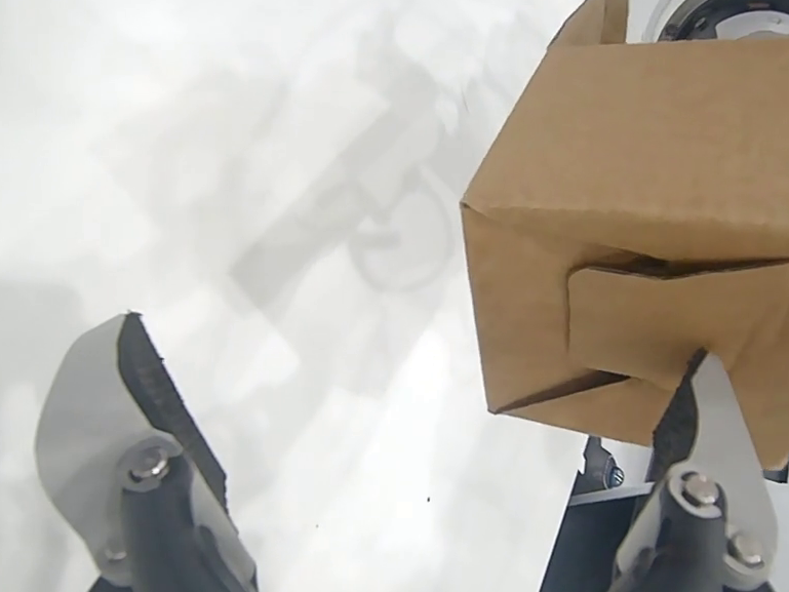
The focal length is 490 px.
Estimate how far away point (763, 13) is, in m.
0.19
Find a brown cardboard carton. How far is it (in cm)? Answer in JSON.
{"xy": [660, 202], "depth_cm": 8.8}
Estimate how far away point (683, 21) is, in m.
0.21
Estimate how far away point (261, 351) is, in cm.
22.7
